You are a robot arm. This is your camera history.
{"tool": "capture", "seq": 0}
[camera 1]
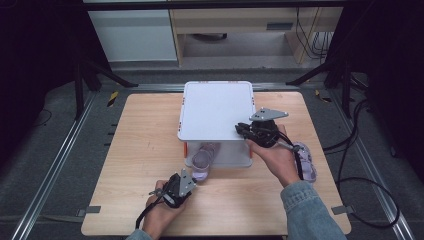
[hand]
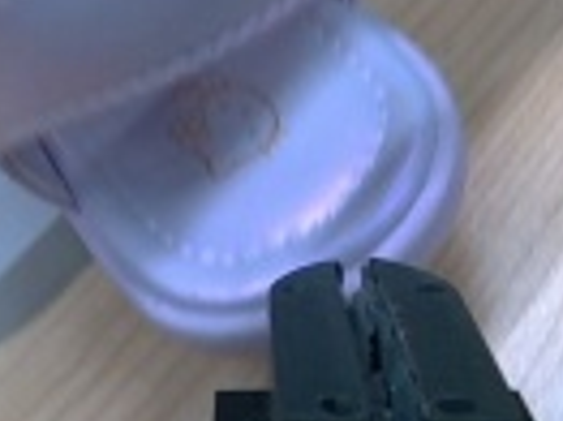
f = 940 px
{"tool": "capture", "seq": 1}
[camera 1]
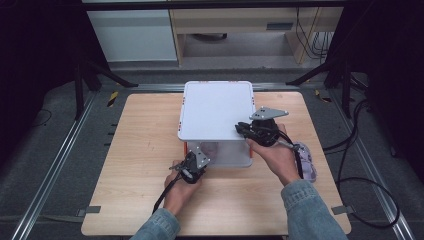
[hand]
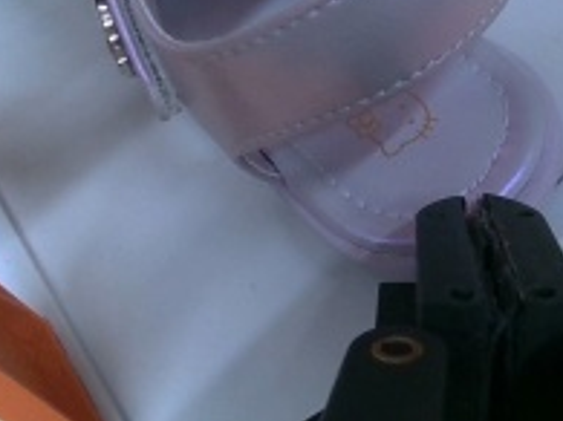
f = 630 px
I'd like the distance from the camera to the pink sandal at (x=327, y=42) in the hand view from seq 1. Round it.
8 cm
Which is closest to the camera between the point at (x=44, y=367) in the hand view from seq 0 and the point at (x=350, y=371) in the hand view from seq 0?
The point at (x=350, y=371) in the hand view from seq 0
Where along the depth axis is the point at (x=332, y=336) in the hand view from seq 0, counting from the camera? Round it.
9 cm
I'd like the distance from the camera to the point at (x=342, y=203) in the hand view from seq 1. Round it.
10 cm
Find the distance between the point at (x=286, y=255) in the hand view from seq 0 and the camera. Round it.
10 cm
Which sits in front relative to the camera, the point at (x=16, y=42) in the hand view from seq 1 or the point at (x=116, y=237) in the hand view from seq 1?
The point at (x=116, y=237) in the hand view from seq 1
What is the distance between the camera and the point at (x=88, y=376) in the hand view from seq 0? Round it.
15 cm
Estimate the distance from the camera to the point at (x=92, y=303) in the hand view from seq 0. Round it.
16 cm
